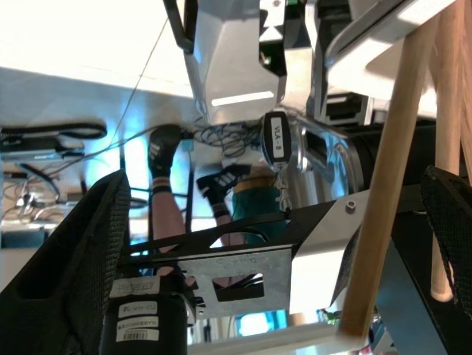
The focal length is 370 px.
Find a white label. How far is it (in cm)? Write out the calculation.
Location: (134, 308)
Edges: (118, 310), (157, 307)
Size in the image = √((157 - 118)² + (310 - 307)²) = 39 px
Actual size ≈ 3.6 cm
Depth = focal length · actual size / size in the image = 370 · 3.6 / 39 = 34.2 cm
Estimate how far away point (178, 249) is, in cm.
35.9
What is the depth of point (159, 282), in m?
0.365
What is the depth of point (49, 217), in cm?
200.8
